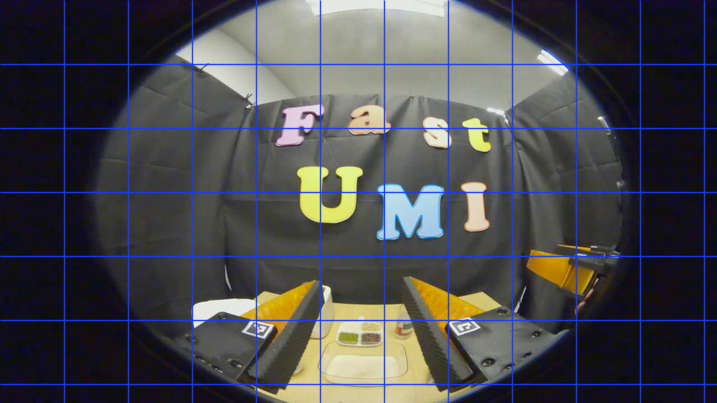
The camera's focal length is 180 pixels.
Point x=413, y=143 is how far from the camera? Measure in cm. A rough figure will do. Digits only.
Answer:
77
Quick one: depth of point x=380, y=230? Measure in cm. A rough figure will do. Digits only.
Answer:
75
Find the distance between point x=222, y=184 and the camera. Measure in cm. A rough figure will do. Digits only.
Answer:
74
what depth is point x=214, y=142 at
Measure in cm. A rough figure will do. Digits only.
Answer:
65
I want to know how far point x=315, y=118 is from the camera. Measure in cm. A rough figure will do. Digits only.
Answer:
78
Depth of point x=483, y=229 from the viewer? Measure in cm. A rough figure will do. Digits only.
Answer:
72
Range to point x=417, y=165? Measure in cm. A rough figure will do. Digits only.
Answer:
77
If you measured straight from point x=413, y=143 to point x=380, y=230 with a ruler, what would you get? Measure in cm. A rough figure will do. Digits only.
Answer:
48
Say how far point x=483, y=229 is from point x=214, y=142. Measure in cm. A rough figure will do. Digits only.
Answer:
146
